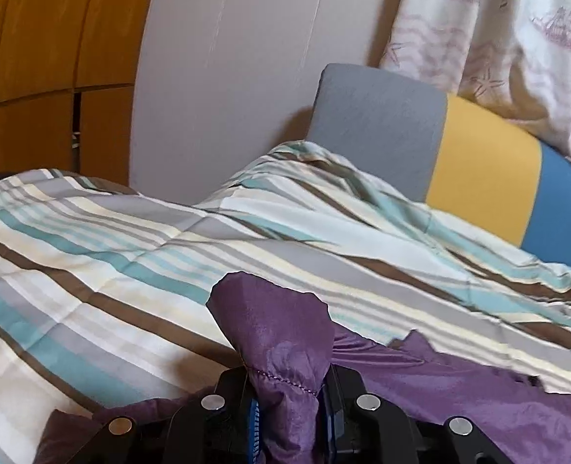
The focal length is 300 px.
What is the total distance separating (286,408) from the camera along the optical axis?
0.243 feet

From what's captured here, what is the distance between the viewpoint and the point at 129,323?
0.701ft

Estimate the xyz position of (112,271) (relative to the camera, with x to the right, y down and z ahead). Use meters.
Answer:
(-0.164, 0.033, 0.253)

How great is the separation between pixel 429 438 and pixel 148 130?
1596 mm

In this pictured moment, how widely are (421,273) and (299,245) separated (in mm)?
211

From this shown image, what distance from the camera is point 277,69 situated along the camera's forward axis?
1098 millimetres

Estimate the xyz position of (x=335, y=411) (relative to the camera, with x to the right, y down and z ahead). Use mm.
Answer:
(13, 47, 70)

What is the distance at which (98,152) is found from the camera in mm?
1206

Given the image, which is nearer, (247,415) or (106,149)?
(247,415)

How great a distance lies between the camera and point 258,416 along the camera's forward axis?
0.08 metres

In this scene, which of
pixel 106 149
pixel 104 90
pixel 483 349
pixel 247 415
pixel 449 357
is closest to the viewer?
pixel 247 415

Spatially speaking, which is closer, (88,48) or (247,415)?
(247,415)

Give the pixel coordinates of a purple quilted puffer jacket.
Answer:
(510, 408)

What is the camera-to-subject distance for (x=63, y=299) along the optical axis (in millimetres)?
210

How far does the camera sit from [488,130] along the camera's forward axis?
29.94 inches

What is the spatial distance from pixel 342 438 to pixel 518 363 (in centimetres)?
36.2

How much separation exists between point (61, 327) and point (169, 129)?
1330 mm

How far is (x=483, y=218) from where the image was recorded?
2.604 feet
